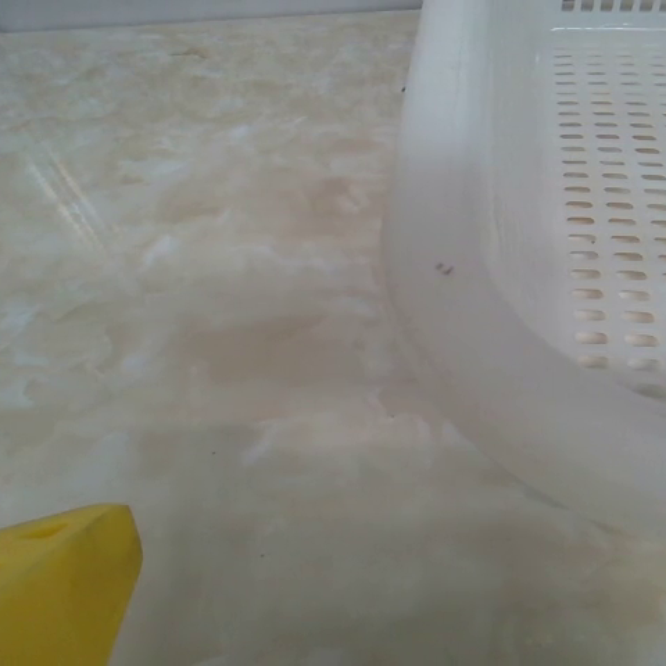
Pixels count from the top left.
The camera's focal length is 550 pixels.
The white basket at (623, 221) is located 6.6 in from the end effector's fingertips.
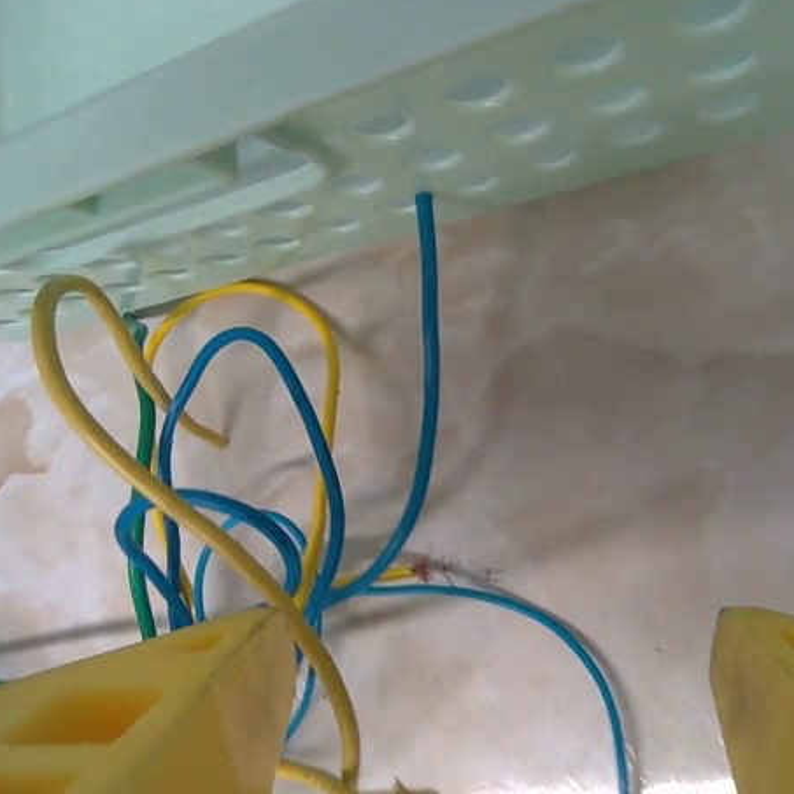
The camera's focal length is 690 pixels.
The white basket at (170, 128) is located 2.9 in from the end effector's fingertips.
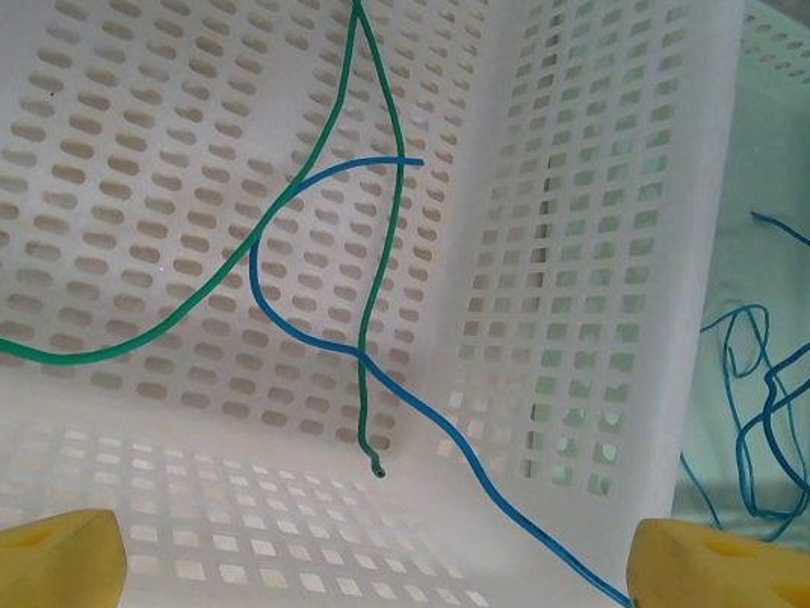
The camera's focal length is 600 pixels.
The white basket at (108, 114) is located 7.5 in from the end effector's fingertips.
